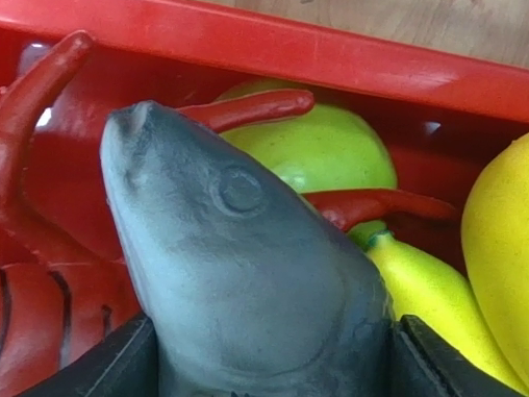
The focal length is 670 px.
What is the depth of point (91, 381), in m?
0.106
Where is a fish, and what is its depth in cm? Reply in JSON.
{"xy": [263, 298], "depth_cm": 11.8}
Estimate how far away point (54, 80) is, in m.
0.144
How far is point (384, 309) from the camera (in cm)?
12.9
